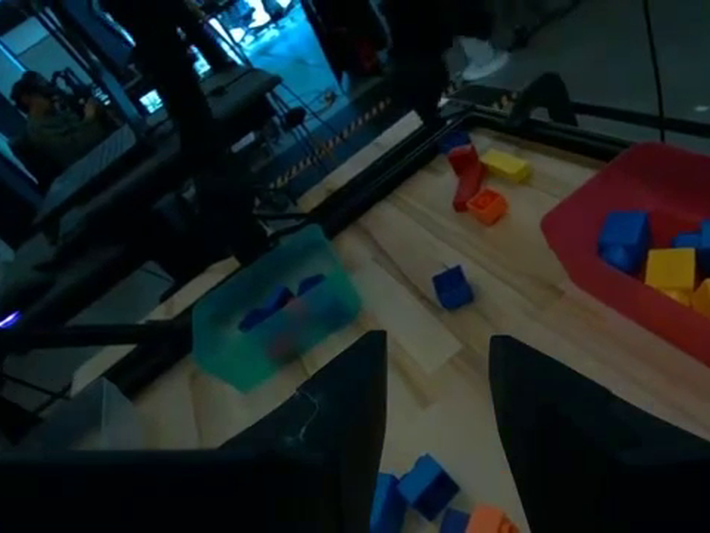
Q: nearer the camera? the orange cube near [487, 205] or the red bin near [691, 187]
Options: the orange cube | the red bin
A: the red bin
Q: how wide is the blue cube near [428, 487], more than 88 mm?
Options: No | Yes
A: No
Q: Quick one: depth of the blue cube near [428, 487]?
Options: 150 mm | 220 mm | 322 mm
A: 322 mm
